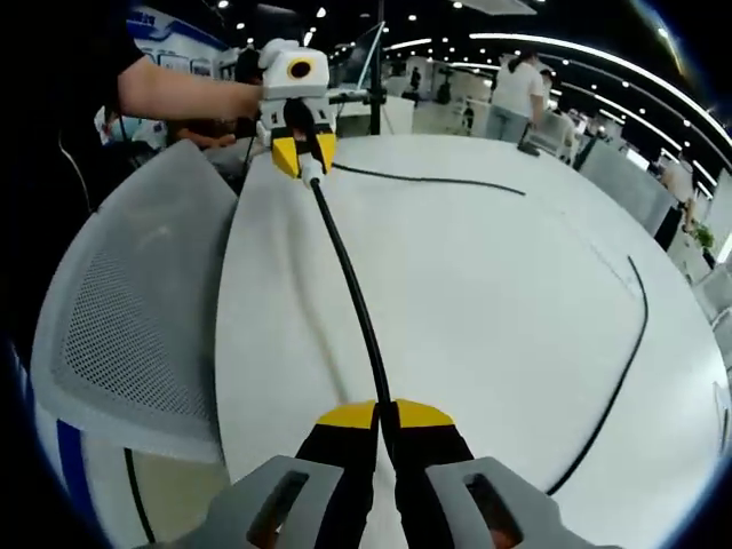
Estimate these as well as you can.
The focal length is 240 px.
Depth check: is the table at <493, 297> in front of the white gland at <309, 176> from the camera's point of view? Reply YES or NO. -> NO
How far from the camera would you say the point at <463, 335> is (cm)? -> 19.9 cm or so.
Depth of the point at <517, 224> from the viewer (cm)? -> Approximately 32.6 cm.
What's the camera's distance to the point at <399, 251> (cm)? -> The point at <399, 251> sits about 27.1 cm away.
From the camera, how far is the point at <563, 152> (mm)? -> The camera is 1849 mm from the point at <563, 152>.
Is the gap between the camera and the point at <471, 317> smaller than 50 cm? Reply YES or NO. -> YES
